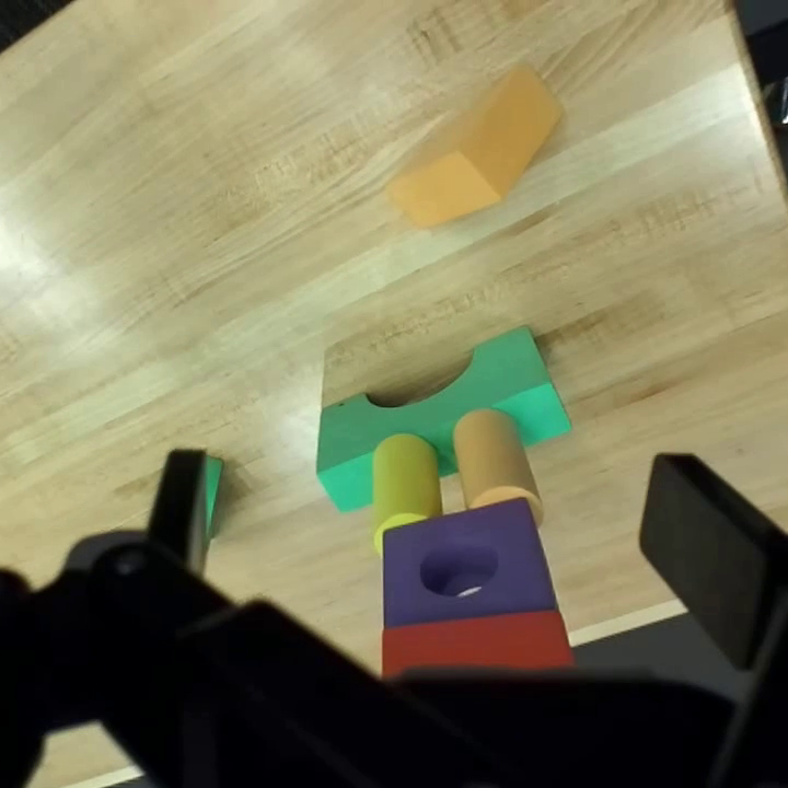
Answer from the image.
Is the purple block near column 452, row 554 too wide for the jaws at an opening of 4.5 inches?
No.
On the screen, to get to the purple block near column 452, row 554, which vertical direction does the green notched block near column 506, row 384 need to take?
Down.
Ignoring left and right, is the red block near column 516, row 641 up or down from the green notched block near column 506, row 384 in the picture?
Down.
